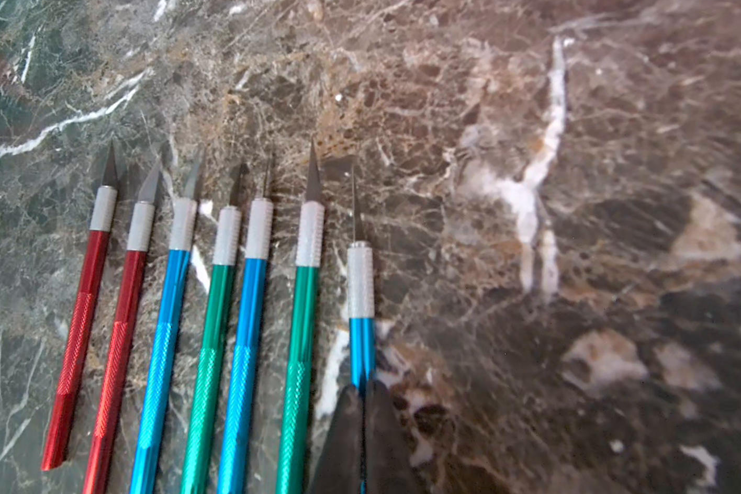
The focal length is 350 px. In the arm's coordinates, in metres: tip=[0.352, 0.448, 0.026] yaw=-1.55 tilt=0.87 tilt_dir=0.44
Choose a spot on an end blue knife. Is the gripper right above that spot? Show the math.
End blue knife: pixel (361, 341)
Where the gripper would land: (376, 391)
Error right in the picture ≈ -0.003 m
Error up in the picture ≈ 0.013 m
Picture right, in the arm's axes = (cos(yaw), sin(yaw)) = (cos(-1.55), sin(-1.55)) = (0.021, -1.000)
Picture up, in the arm's axes = (-sin(yaw), cos(yaw)) = (1.000, 0.021)
Move = error right × picture right + error up × picture up = -0.003 × (0.021, -1.000) + 0.013 × (1.000, 0.021) = (0.013, 0.003) m
Goal = tip + move = (0.352, 0.448) + (0.013, 0.003) = (0.365, 0.451) m
Length of the move = √(0.013² + 0.003²) = 0.013 m
Lined up (within 0.02 m)? 0.013 < 0.02, so yes
